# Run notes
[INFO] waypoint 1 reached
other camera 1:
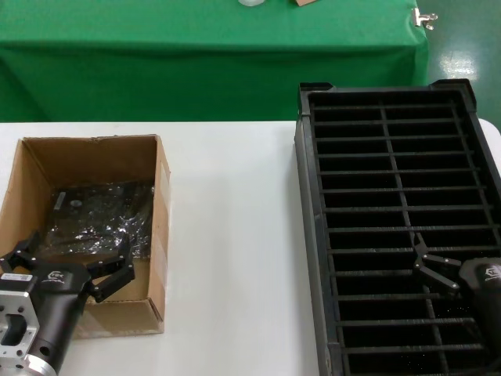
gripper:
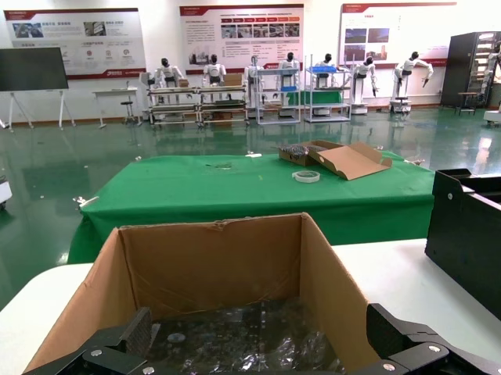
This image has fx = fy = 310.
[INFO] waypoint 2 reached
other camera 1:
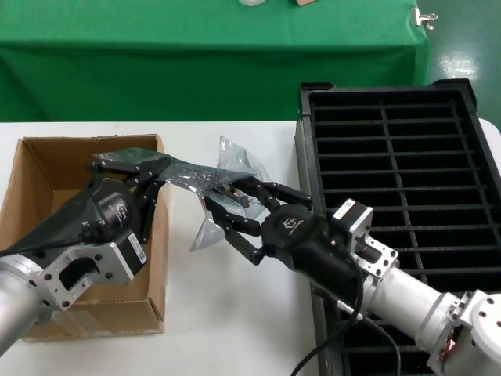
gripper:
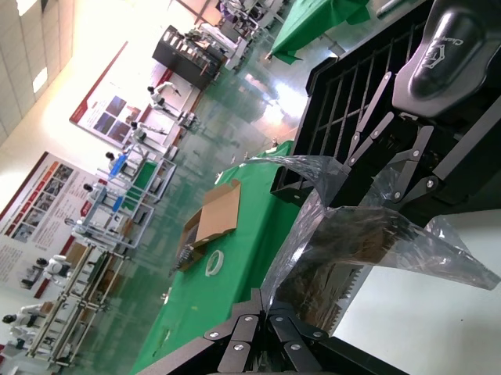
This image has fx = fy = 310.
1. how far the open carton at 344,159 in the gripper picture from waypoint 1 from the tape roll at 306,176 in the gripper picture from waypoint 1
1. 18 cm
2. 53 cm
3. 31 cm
1. 18 cm
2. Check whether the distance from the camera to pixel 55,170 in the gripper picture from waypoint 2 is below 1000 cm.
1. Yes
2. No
1. Yes
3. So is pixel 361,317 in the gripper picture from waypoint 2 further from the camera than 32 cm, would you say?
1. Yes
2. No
1. Yes
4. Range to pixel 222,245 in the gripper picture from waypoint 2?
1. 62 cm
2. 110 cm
2. 110 cm
